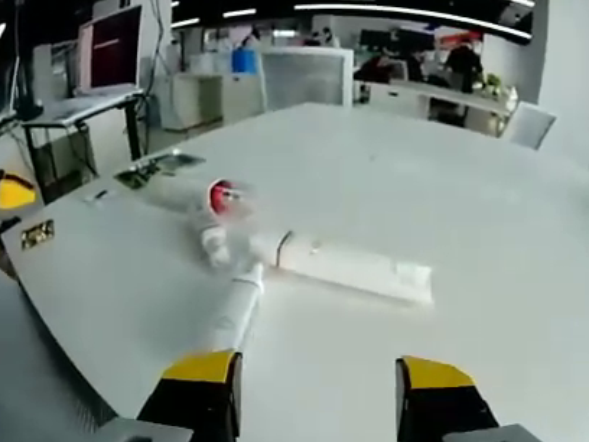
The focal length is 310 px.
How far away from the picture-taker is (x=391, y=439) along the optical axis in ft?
0.506

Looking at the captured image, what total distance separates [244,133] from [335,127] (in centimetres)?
25.6

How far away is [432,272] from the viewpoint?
0.302 m

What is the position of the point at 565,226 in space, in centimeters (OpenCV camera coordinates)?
(47.9, 1.1, 38.4)

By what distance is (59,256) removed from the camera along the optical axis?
309 mm

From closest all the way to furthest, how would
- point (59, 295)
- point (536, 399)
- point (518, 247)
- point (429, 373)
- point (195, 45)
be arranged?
1. point (429, 373)
2. point (536, 399)
3. point (59, 295)
4. point (518, 247)
5. point (195, 45)

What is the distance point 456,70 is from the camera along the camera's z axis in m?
3.577

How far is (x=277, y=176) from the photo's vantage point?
0.515 m

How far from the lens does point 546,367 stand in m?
0.177

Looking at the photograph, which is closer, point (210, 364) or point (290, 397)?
point (210, 364)

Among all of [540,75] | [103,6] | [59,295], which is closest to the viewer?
[59,295]

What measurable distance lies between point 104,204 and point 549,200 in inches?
33.16

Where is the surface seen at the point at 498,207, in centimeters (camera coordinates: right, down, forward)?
(34.7, -2.3, 43.7)

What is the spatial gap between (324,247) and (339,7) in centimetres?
601.7

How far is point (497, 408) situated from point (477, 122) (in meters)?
4.493

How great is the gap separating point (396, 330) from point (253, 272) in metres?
0.136

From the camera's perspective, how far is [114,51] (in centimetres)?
64.5

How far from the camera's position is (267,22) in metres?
4.979

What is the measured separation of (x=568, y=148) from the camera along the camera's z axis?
1.878 m

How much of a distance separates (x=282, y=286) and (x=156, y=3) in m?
4.939

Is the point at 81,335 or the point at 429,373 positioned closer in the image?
the point at 429,373

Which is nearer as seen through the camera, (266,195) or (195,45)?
(266,195)

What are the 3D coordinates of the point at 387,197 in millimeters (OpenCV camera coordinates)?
(144, -37, 455)
